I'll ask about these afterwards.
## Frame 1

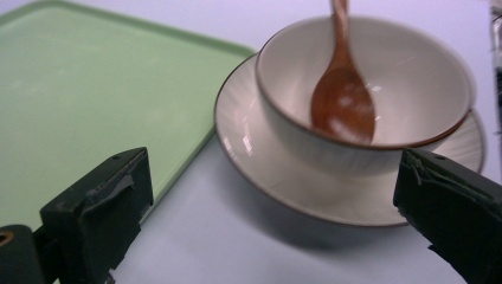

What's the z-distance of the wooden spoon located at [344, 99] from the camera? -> 15.8 cm
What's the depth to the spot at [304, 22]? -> 17.7 cm
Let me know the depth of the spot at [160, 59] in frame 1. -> 28.3 cm
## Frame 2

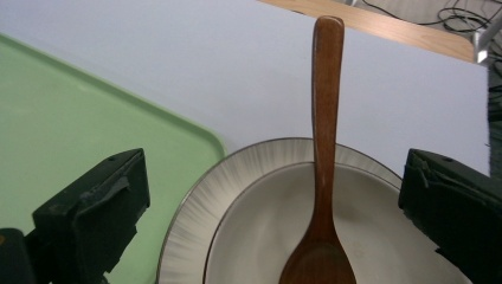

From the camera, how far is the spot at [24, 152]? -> 21.8 cm
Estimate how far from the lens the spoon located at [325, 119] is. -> 13.4 cm
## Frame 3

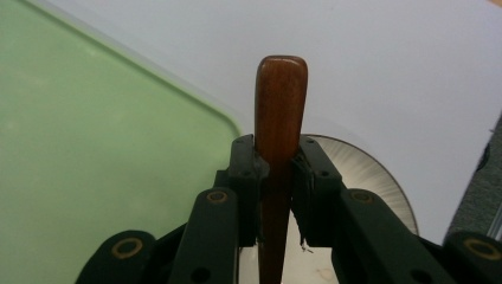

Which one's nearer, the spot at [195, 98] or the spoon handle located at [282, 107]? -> The spoon handle located at [282, 107]
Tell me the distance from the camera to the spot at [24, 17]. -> 25.0 cm
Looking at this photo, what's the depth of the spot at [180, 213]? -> 23.2 cm
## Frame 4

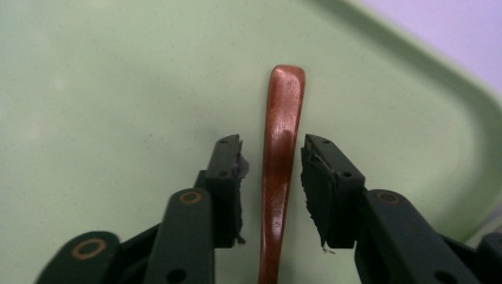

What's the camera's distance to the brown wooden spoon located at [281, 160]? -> 12.2 cm
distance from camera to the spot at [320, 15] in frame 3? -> 26.1 cm
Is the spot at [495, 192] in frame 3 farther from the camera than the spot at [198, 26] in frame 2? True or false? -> True
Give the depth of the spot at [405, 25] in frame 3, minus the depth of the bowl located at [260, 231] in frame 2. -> 10.7 cm
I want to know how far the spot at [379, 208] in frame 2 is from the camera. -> 13.9 cm
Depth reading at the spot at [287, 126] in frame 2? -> 24.6 cm
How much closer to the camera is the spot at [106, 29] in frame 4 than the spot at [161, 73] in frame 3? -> 11.8 cm
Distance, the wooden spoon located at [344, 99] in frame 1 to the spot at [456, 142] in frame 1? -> 7.5 cm
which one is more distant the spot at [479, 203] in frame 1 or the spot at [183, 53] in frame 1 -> The spot at [183, 53] in frame 1
